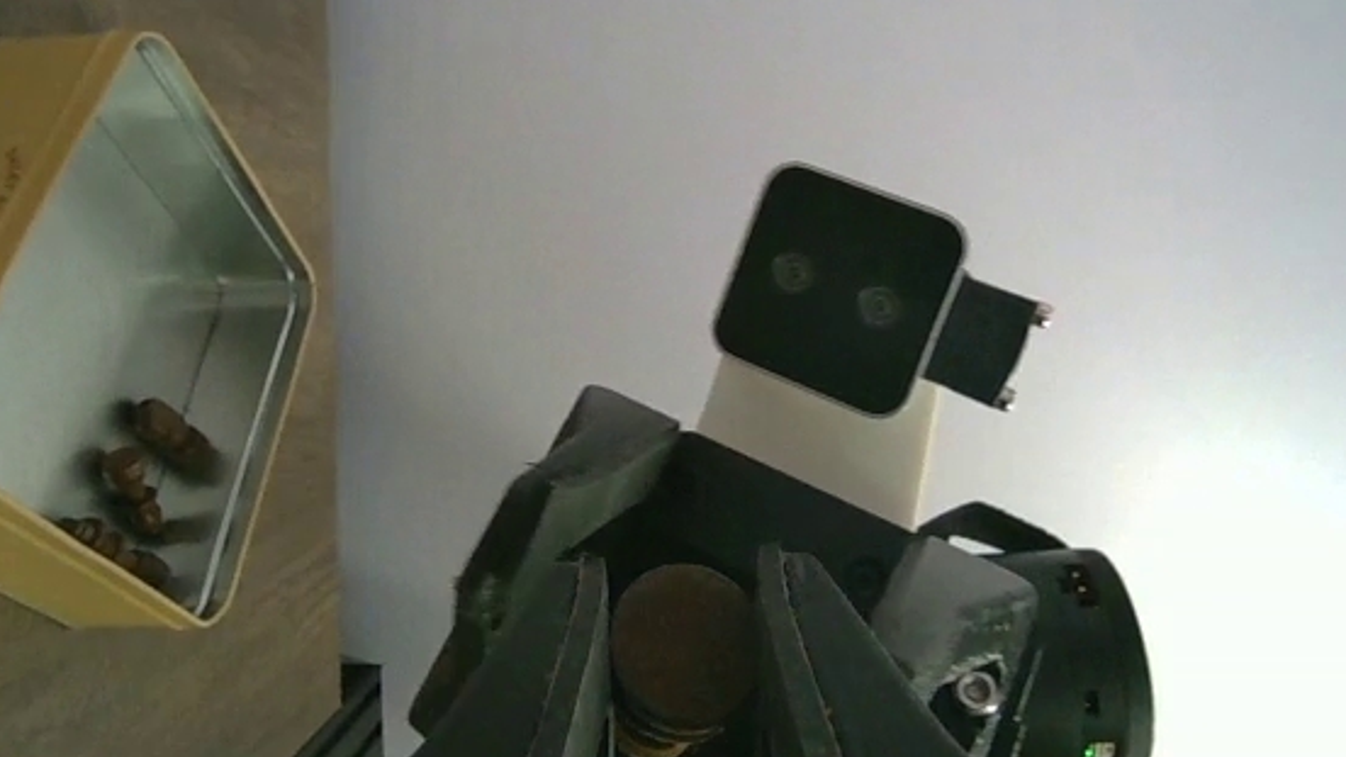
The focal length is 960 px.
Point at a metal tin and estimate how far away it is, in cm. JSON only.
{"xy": [91, 256], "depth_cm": 40.5}
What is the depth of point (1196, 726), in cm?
66.6
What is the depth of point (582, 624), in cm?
7.3
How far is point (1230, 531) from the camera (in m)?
0.663
